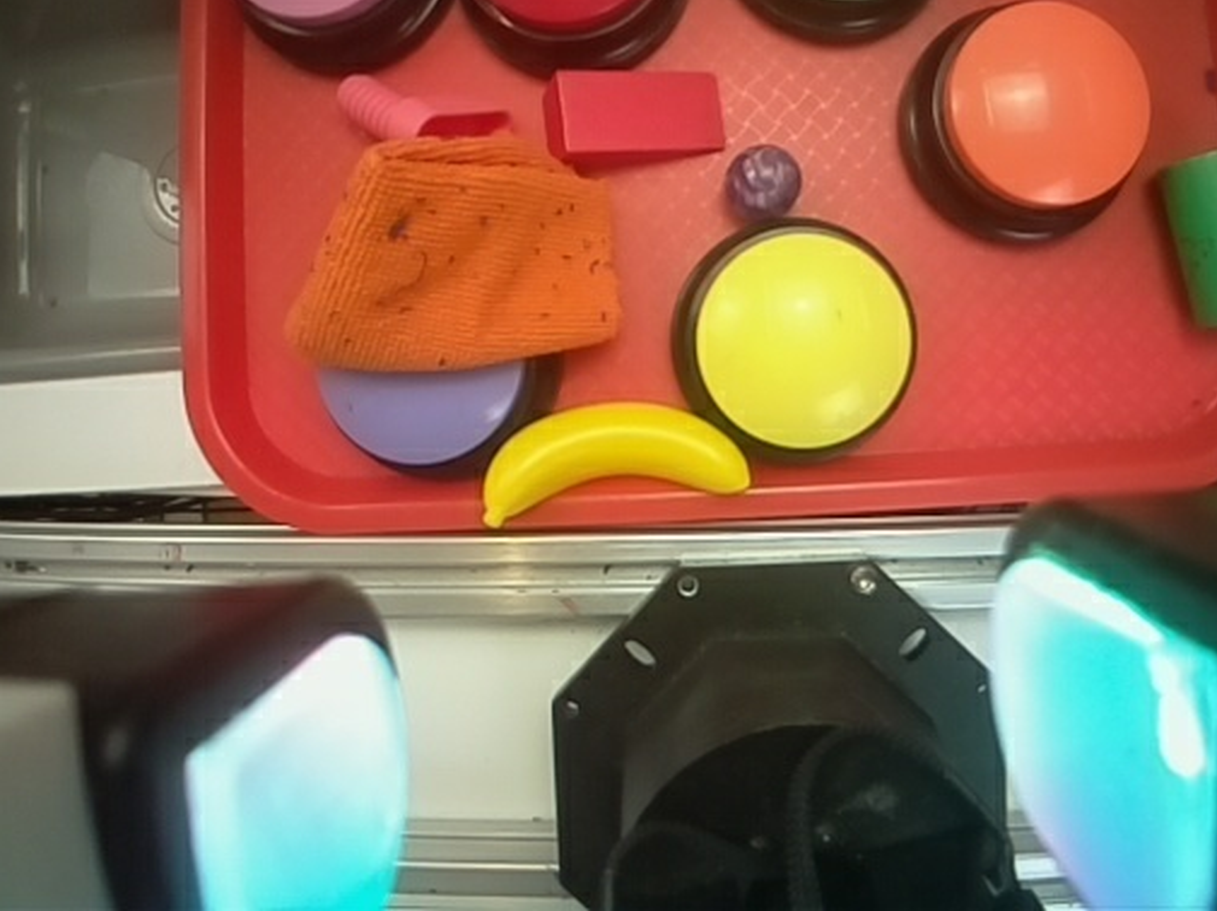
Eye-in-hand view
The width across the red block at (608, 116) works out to 0.032 m.
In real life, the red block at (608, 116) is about 0.063 m long.
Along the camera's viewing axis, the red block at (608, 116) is 0.275 m out.
